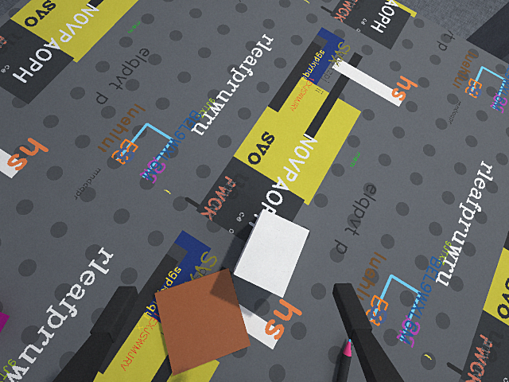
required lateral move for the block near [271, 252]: Right
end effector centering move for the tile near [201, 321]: Left: 4 cm, then down: 12 cm
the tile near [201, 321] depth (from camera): 24 cm
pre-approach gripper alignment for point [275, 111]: Right: 4 cm, then up: 6 cm
